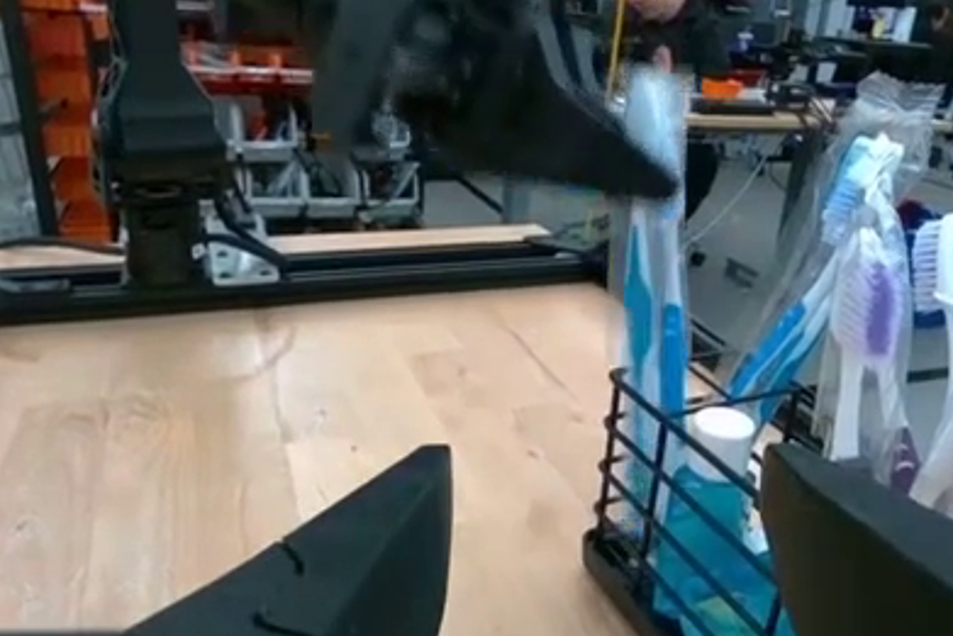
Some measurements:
Query: In this picture, how far from the camera is the wrapped blue toothbrush at (642, 318)?
Result: 31.6 cm.
Query: lateral offset of the wrapped blue toothbrush at (642, 318) from the gripper fingers?
Result: 3.4 cm to the right, more or less.
